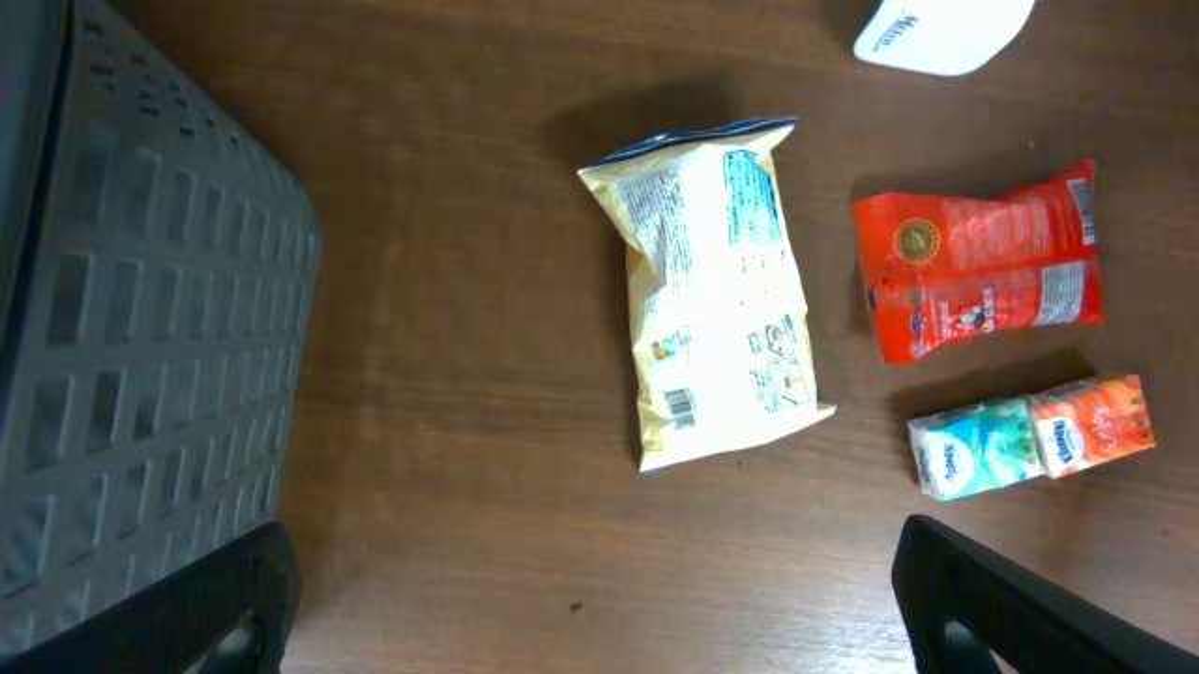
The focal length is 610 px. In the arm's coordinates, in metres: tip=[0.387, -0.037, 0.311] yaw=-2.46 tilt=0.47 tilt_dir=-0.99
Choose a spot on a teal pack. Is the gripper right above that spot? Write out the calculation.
Teal pack: at (971, 440)
Spot straight below the gripper: (578, 395)
Gap right in the image ≈ 0.259 m
Gap up in the image ≈ -0.027 m
Image right, in the arm's axes = (cos(yaw), sin(yaw)) = (cos(-2.46), sin(-2.46)) = (-0.777, -0.630)
Image up, in the arm's axes = (-sin(yaw), cos(yaw)) = (0.630, -0.777)
Move = gap right · image right + gap up · image up = 0.259 · (-0.777, -0.630) + (-0.027) · (0.630, -0.777) = (-0.218, -0.142) m
Goal = tip + move = (0.387, -0.037) + (-0.218, -0.142) = (0.169, -0.179) m
Length of the move = √((-0.218)² + (-0.142)²) = 0.260 m
Lined up (within 0.02 m)? 0.260 ≥ 0.02, so no
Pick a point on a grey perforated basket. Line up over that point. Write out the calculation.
Grey perforated basket: at (160, 233)
Spot straight below the gripper: (578, 395)
Gap right in the image ≈ -0.149 m
Gap up in the image ≈ 0.072 m
Image right, in the arm's axes = (cos(yaw), sin(yaw)) = (cos(-2.46), sin(-2.46)) = (-0.777, -0.630)
Image up, in the arm's axes = (-sin(yaw), cos(yaw)) = (0.630, -0.777)
Move = gap right · image right + gap up · image up = -0.149 · (-0.777, -0.630) + 0.072 · (0.630, -0.777) = (0.161, 0.038) m
Goal = tip + move = (0.387, -0.037) + (0.161, 0.038) = (0.548, 0.001) m
Length of the move = √(0.161² + 0.038²) = 0.165 m
Lined up before moving (within 0.02 m)? 0.165 ≥ 0.02, so no
